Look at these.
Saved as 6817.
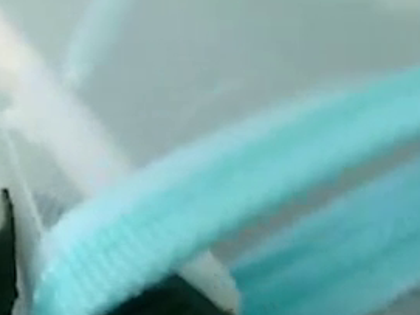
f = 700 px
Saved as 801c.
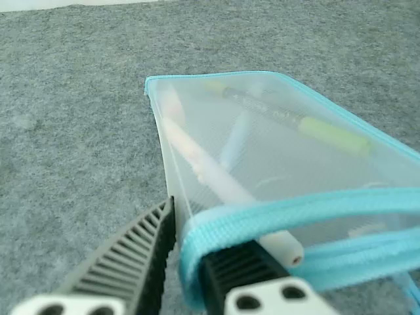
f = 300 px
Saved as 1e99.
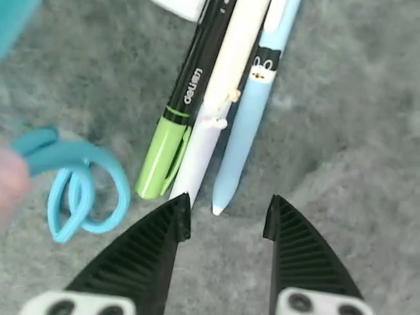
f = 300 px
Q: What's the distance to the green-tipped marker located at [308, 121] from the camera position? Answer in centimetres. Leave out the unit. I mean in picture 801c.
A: 22.1
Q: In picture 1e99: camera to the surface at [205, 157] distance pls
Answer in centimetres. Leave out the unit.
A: 13.5
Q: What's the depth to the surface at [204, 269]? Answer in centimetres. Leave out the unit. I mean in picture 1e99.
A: 16.4
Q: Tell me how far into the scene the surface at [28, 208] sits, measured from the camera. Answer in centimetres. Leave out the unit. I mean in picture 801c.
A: 20.1
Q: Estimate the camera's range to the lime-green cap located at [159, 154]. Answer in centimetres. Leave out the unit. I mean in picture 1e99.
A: 13.3
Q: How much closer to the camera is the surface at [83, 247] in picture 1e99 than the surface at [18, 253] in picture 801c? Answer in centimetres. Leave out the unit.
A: 2.6
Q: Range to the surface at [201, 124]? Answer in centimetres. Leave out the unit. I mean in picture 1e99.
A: 12.9
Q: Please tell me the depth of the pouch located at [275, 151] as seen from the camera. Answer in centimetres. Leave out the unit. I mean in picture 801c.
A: 19.2
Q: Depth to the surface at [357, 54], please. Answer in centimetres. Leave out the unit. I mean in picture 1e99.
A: 12.8
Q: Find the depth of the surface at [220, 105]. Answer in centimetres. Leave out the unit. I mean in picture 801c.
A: 23.1
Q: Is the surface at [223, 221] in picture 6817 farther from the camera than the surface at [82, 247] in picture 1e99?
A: No.
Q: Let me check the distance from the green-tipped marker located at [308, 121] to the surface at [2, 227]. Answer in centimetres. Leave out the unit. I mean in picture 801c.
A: 22.4
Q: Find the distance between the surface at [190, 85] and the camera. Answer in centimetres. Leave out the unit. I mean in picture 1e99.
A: 12.5
